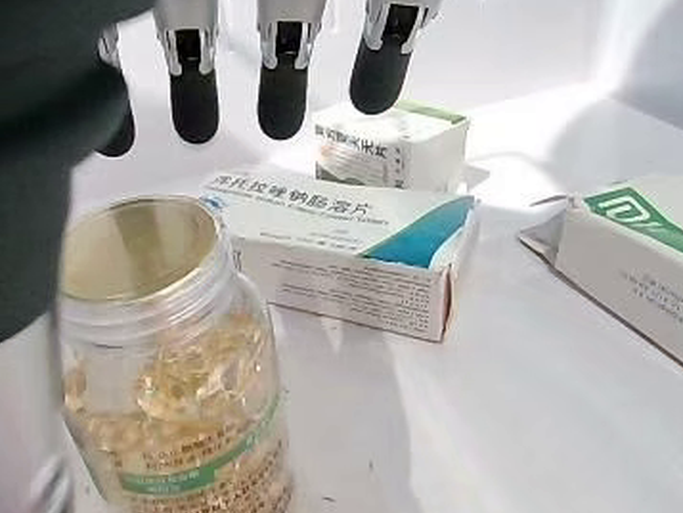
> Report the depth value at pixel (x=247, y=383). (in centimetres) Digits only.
13.7
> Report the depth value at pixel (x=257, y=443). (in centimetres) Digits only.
14.5
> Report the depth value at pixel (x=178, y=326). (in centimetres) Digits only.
12.5
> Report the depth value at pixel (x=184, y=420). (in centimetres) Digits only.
12.9
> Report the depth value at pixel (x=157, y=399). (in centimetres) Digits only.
12.7
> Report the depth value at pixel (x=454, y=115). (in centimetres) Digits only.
31.0
